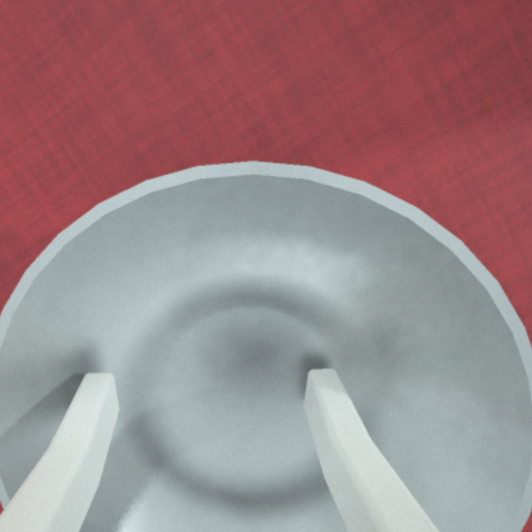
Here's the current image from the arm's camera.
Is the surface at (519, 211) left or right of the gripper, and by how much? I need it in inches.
right: 4.0 inches
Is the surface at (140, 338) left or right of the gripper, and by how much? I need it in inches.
left: 1.0 inches
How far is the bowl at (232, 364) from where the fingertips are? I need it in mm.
roughly 13 millimeters
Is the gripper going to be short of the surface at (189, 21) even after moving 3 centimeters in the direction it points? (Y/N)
Y
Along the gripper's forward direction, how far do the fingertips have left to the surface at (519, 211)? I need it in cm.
roughly 1.9 centimeters
